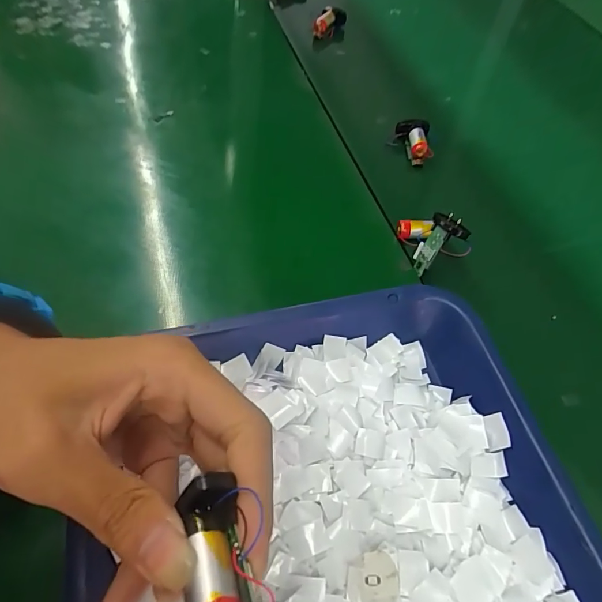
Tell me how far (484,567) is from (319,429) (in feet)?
0.356

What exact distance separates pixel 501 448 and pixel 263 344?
155mm

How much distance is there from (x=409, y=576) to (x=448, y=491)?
0.049 meters

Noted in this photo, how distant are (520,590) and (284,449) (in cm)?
13.9

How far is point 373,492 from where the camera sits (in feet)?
0.769

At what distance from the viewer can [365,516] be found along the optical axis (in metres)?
0.224

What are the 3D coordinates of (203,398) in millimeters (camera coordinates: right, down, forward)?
(-34, 34, 149)

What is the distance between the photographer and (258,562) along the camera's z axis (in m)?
0.126

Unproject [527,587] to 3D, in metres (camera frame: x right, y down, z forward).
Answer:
(0.115, 0.146, 0.215)

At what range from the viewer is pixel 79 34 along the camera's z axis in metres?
0.504

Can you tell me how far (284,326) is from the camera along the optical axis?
0.889 feet

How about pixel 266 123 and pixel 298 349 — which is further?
pixel 266 123

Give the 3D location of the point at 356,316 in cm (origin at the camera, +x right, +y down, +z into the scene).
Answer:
(3.7, 1.0, 28.1)

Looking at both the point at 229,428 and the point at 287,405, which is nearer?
the point at 229,428

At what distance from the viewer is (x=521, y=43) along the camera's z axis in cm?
66.1

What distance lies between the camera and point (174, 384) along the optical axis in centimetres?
15.0

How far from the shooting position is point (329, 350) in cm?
27.6

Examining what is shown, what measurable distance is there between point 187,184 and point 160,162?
0.063 metres

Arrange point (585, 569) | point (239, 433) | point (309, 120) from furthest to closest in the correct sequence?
point (309, 120)
point (585, 569)
point (239, 433)

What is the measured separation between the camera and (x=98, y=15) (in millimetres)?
527

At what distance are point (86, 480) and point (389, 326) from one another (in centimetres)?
20.7

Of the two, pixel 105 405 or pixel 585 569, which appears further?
pixel 585 569

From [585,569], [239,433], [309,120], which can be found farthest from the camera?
[309,120]
